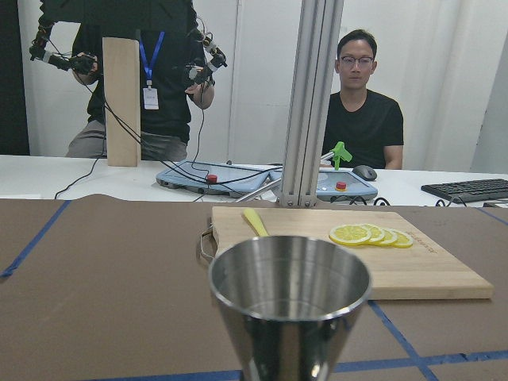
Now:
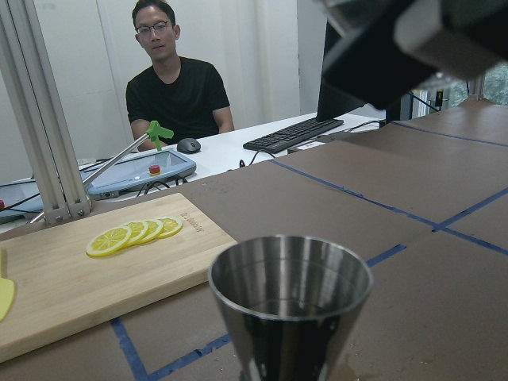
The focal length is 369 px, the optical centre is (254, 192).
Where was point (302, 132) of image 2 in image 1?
[488, 190]
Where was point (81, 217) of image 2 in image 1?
[307, 207]
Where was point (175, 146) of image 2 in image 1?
[351, 170]
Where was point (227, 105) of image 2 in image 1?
[401, 143]
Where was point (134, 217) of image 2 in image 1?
[362, 221]
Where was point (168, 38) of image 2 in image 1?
[366, 72]
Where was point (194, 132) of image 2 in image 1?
[361, 161]
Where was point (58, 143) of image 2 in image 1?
[313, 141]
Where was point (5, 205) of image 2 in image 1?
[218, 180]
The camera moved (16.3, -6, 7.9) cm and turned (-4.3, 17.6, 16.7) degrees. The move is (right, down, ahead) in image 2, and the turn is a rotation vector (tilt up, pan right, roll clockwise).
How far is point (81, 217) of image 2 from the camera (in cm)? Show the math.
Same point in image 1: (307, 207)
Lens distortion: small
Without the rotation = (307, 207) rotated by (4.3, -17.6, -16.7) degrees = (192, 180)
Shift in x = 192 - 81 = 111 px
Pixels from centre = 192 - 254 = -62 px
Depth = (focal length * move right - pixels from centre * move ahead) / shift = (369 * 16.3 - (-62) * 7.9) / 111 = (6014.7 - (-489.8)) / 111 = 6504.5 / 111 = 58.6 cm
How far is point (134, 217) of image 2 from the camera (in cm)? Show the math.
Same point in image 1: (362, 221)
Lens distortion: small
Without the rotation = (362, 221) rotated by (4.3, -17.6, -16.7) degrees = (247, 178)
Shift in x = 247 - 134 = 113 px
Pixels from centre = 247 - 254 = -7 px
Depth = (focal length * move right - pixels from centre * move ahead) / shift = (369 * 16.3 - (-7) * 7.9) / 113 = (6014.7 - (-55.3)) / 113 = 6070 / 113 = 53.7 cm
